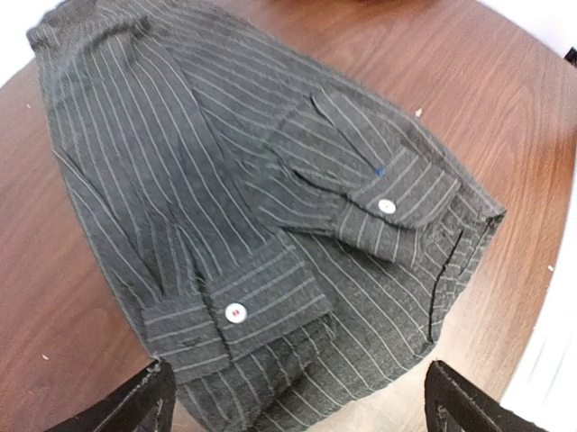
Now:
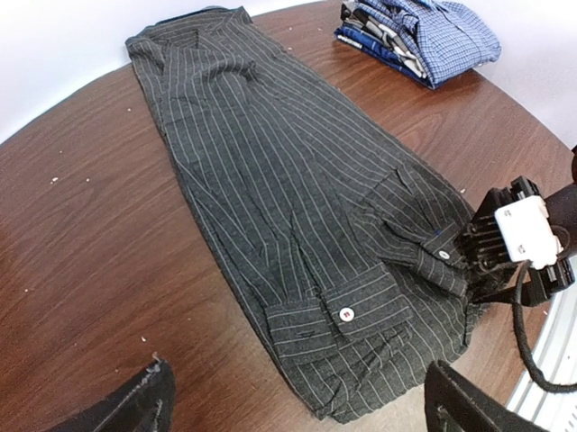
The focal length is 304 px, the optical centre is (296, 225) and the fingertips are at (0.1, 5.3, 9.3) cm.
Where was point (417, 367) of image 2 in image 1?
[350, 378]
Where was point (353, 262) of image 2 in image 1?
[246, 236]
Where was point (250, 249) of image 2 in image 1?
[122, 240]
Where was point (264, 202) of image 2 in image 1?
[140, 176]
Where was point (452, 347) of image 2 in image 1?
[408, 346]
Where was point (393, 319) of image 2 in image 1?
[300, 315]
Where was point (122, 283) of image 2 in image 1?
[21, 298]
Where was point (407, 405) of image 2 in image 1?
[346, 422]
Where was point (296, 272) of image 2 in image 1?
[176, 259]
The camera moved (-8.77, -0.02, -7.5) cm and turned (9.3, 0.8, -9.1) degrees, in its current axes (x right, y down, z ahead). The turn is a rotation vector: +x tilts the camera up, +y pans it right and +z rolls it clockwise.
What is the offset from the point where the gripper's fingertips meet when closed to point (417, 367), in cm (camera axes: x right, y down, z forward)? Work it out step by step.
Same point in image 1: (350, 378)
Lens distortion: too large to triangulate
Depth by eye ≈ 22.3 cm
Right of the camera ≈ 10.2 cm
Down from the camera ≈ 12.0 cm
Offset = (right, down, depth) - fingertips = (10.2, 12.0, 22.3) - (0.1, 5.3, 9.3) = (10.1, 6.7, 13.0) cm
Between the fingers? no
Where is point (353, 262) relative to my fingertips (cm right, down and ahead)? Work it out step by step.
Same point in image 1: (246, 236)
Lens distortion: small
With the camera's turn undone = (246, 236) rotated by (-9.3, -0.8, 9.1) degrees = (236, 277)
Parallax in x = 236 - 353 = -117 px
Pixels from centre = 236 - 296 = -60 px
Depth = (focal length * move right - pixels from centre * move ahead) / parallax = (304 * (-8.77) - (-60) * (-7.5)) / (-117) = (-2666.08 - 450) / (-117) = -3116.08 / (-117) = 26.6 cm
Right of the camera = (x - centre x) * depth / focal length = (353 - 296) * 26.6 / 304 = 5.0 cm
Down from the camera = (y - centre y) * depth / focal length = (262 - 225) * 26.6 / 304 = 3.2 cm
Offset = (right, down, depth) - fingertips = (5.0, 3.2, 26.6) - (0.1, 5.3, 9.3) = (4.9, -2.1, 17.3) cm
Between the fingers? no
